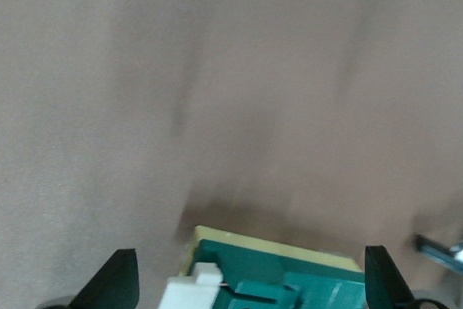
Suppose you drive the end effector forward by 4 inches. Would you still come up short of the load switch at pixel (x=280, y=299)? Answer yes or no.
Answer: no
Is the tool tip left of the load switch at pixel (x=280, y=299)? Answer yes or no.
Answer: yes
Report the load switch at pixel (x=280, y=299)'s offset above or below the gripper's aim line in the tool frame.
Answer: down 2.1 inches
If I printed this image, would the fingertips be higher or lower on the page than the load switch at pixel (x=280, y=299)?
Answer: higher
